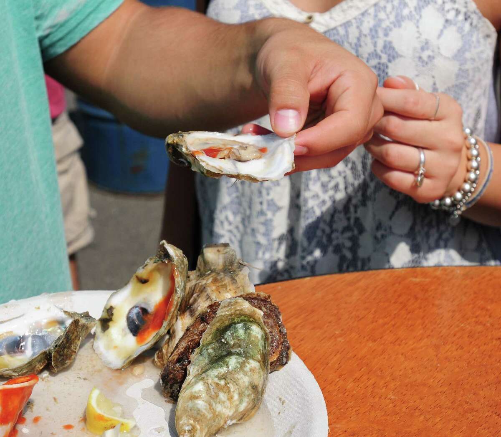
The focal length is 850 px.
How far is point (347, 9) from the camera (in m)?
0.683
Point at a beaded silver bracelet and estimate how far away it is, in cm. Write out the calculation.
Pixel: (466, 185)
Edge pixels: (449, 221), (476, 139)
Apparent size = √((476 − 449)² + (221 − 139)²) = 86 px
Physical size ≈ 6.5 cm
Depth = focal length × physical size / apparent size = 850 × 6.5 / 86 = 64.2 cm
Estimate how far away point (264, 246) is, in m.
0.772
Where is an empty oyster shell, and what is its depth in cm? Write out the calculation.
Pixel: (142, 308)
Edge pixels: (105, 363), (180, 251)
Apparent size = √((180 − 105)² + (363 − 251)²) = 135 px
Physical size ≈ 7.6 cm
Depth = focal length × physical size / apparent size = 850 × 7.6 / 135 = 47.9 cm
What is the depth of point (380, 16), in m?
0.673
